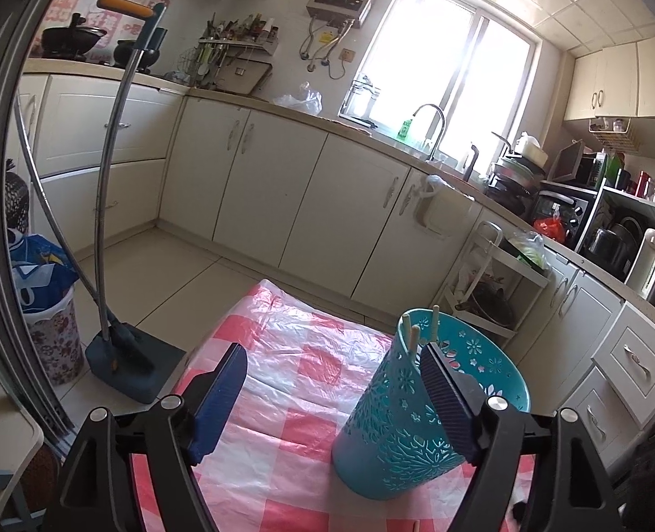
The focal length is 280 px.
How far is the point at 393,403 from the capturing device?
16.2cm

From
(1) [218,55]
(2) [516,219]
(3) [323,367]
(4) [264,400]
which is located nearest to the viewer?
(4) [264,400]

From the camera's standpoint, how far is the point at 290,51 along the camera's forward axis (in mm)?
1333

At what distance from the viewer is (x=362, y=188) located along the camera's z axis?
111.4 centimetres

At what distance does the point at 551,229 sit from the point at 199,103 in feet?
5.841

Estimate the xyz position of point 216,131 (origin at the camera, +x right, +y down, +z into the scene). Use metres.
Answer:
(-0.507, -0.618, 1.086)

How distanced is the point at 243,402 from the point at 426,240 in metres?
1.073

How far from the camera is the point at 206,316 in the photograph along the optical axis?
939 mm

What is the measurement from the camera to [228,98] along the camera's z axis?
1.022 m

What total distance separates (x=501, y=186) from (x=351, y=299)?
1.129m

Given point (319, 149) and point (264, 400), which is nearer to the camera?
point (264, 400)

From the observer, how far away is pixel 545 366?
760 millimetres

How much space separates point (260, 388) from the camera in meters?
0.269

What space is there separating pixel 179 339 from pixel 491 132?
192.2 centimetres

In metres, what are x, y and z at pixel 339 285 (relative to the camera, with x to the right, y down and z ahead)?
(0.057, 0.092, 1.295)

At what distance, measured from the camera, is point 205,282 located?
1.103 m

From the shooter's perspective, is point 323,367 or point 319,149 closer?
point 323,367

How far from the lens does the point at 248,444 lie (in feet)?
0.669

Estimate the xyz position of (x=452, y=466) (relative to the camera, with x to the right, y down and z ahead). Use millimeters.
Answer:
(91, 145, 147)

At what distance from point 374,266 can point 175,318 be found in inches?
33.69

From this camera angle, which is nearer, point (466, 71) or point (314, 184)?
point (314, 184)

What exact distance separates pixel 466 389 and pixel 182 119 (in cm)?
145.7

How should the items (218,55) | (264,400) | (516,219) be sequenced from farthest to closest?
1. (218,55)
2. (516,219)
3. (264,400)
